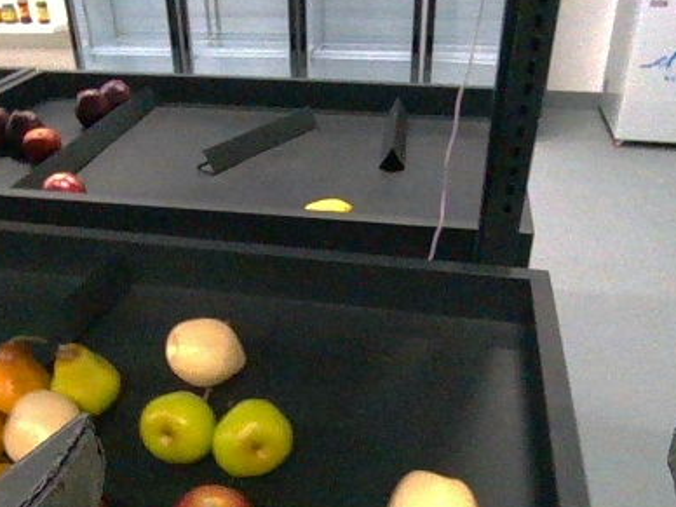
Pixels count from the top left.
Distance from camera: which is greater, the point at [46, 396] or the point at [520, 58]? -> point at [520, 58]
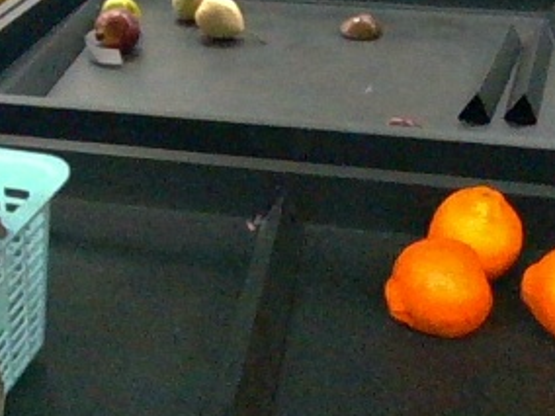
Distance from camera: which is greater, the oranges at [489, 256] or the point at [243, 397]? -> oranges at [489, 256]
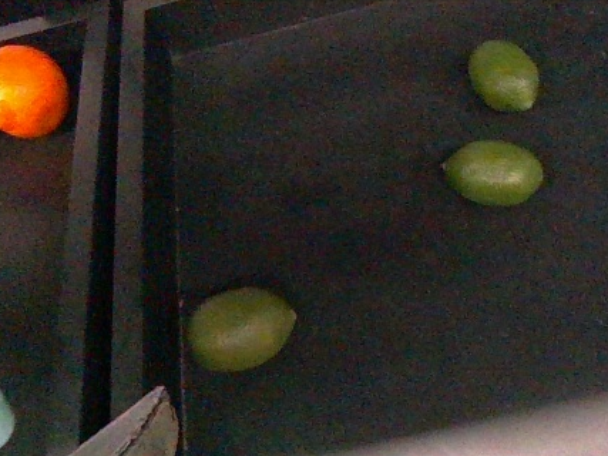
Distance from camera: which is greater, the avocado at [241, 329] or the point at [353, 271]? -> point at [353, 271]
